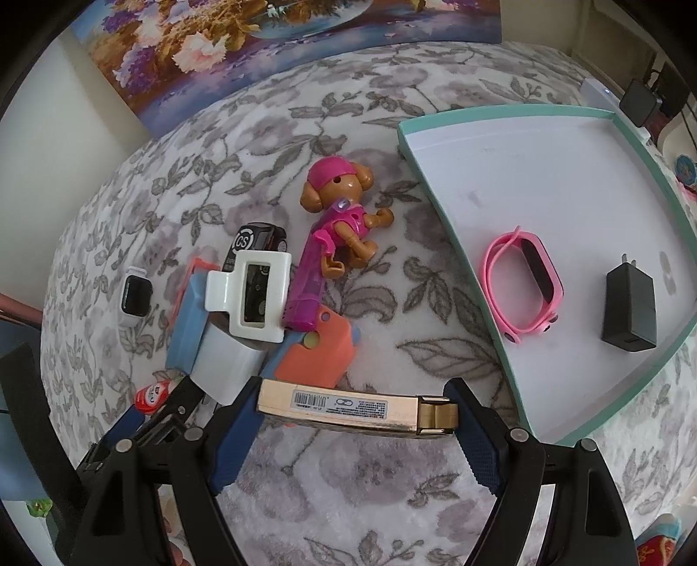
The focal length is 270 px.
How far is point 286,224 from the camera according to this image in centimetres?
18.9

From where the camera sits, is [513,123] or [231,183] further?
[231,183]

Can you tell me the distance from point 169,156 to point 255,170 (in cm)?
19.5

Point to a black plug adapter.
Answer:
(630,311)

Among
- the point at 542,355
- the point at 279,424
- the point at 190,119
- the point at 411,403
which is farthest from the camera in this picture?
the point at 190,119

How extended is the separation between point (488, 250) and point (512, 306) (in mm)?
38

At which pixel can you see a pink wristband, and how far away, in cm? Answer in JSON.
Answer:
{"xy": [523, 283], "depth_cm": 14.3}

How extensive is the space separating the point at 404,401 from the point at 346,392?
0.022 meters

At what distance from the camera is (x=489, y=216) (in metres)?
0.157

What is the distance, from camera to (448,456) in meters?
0.133

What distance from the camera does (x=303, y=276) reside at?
5.87 inches

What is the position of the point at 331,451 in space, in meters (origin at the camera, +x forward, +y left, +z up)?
(0.147, 0.013, -0.089)

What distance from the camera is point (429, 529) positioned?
12.1 centimetres

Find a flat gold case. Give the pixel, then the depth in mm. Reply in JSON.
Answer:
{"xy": [349, 407], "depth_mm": 93}

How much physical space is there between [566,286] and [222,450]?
0.662 ft

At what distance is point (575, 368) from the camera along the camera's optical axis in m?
0.124

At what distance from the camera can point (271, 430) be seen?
0.515 ft

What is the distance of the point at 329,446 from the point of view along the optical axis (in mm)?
148

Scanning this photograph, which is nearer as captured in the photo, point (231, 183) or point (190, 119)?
point (231, 183)

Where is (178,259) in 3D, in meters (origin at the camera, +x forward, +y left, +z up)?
(0.207, 0.161, 0.043)
